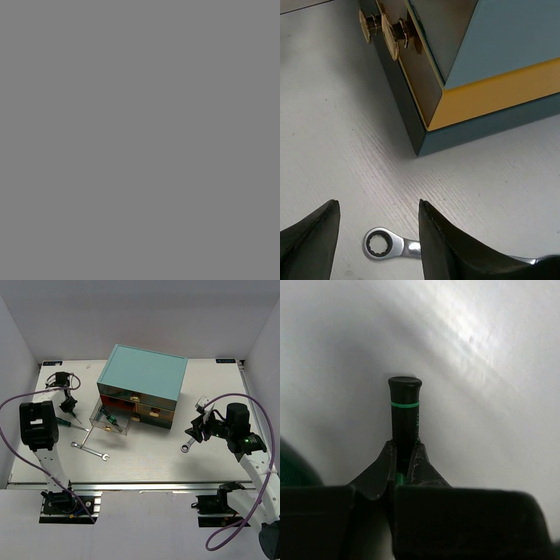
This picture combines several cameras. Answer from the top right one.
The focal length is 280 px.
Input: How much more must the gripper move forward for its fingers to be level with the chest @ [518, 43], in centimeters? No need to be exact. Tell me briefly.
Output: Close to 9 centimeters.
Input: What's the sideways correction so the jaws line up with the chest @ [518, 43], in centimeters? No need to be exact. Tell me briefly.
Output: Something like 8 centimeters to the right.
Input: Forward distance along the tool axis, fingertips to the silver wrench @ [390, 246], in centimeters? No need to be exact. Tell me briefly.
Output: The silver wrench @ [390, 246]: 6 centimeters.
